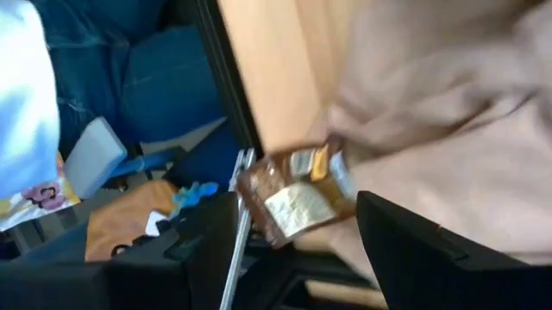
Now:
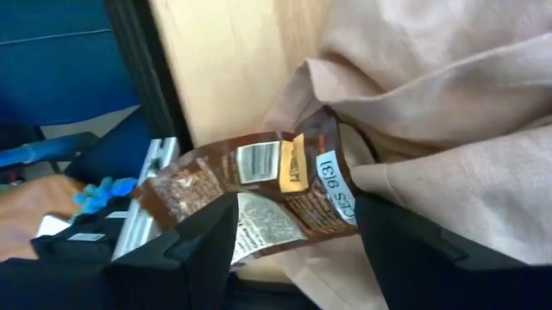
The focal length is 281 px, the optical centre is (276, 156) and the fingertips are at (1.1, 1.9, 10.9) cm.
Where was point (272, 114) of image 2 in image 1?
[311, 133]
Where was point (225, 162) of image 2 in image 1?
[284, 163]
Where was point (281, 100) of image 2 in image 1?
[317, 123]
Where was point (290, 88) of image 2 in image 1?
[322, 116]
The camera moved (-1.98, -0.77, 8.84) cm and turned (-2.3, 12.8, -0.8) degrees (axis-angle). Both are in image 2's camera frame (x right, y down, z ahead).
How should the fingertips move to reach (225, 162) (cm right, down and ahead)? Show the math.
Match in image 1: (284, 163)
Lens distortion: small, but the parallax is too slight for a reliable depth
Estimated depth ≈ 14.8 cm
Right of the camera = (x − centre x) × depth / focal length = (225 − 276) × 14.8 / 281 = -2.7 cm
Down from the camera = (y − centre y) × depth / focal length = (162 − 156) × 14.8 / 281 = 0.3 cm
From the fingertips = (right, down, depth) − fingertips = (-2.7, 0.3, 14.8) − (1.1, 1.9, 10.9) = (-3.8, -1.6, 3.9) cm
Between the fingers? no
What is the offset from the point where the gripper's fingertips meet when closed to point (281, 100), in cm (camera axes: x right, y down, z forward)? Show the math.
Match in image 1: (317, 123)
Lens distortion: small
Without the rotation = (317, 123) rotated by (2.3, -12.8, 0.8) degrees = (254, 112)
Shift in x = 254 − 281 = -27 px
Pixels from centre = 254 − 276 = -22 px
Depth = (focal length × move right − pixels from centre × move ahead) / shift = (281 × (-1.98) − (-22) × 8.84) / (-27) = (-556.38 − (-194.48)) / (-27) = -361.9 / (-27) = 13.4 cm
Right of the camera = (x − centre x) × depth / focal length = (281 − 276) × 13.4 / 281 = 0.2 cm
Down from the camera = (y − centre y) × depth / focal length = (100 − 156) × 13.4 / 281 = -2.7 cm
From the fingertips = (right, down, depth) − fingertips = (0.2, -2.7, 13.4) − (1.1, 1.9, 10.9) = (-0.9, -4.6, 2.5) cm
Between the fingers? no
